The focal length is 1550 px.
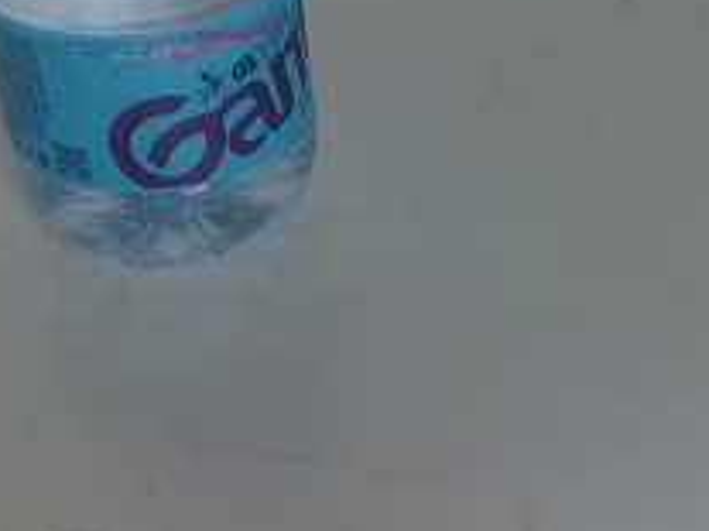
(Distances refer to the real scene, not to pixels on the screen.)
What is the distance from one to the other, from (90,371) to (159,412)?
0.064 feet

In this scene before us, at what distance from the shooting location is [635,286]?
0.34m

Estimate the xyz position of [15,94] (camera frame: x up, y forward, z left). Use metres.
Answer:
(0.034, 0.316, 0.067)

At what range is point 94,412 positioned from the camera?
31.5 centimetres

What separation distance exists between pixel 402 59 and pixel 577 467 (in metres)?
0.15

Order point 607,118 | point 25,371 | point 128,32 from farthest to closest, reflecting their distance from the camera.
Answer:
point 607,118, point 25,371, point 128,32

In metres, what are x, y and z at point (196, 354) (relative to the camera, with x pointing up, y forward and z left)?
(-0.018, 0.326, 0.032)

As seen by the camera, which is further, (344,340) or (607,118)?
(607,118)

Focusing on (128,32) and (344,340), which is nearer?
(128,32)

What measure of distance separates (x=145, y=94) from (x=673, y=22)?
17.1cm

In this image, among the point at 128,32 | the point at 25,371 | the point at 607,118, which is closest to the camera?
the point at 128,32

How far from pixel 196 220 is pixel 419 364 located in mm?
57

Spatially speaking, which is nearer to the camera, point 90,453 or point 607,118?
point 90,453

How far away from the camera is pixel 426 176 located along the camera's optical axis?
369 millimetres

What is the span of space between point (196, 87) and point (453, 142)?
0.09 metres

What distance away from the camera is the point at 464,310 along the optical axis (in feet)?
1.09

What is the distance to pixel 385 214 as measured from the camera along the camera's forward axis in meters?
0.36

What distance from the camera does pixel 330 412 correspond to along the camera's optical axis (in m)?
0.31

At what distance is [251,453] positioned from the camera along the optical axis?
30.5cm

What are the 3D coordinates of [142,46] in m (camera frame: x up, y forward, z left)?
(0.042, 0.298, 0.040)

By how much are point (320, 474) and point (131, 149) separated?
75 millimetres

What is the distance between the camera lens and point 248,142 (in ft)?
1.06

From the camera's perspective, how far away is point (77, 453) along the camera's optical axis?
1.008 feet
